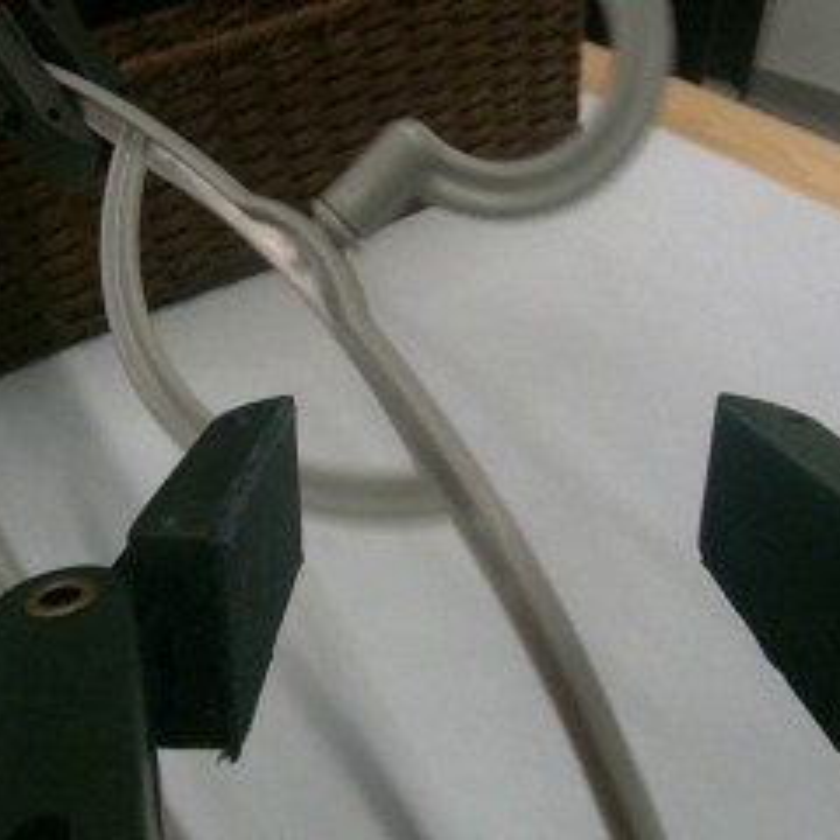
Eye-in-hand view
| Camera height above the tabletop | 9.5 in |
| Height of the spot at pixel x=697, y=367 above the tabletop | 0.0 in |
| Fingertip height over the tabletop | 6.0 in |
